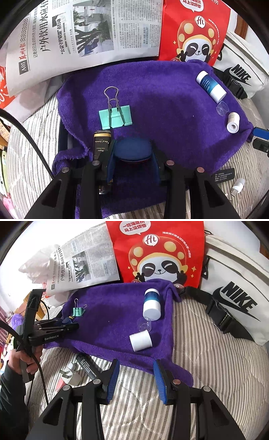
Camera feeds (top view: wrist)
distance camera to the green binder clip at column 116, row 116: 13.3 cm
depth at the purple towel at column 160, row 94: 17.5 cm
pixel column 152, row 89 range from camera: 18.2 cm
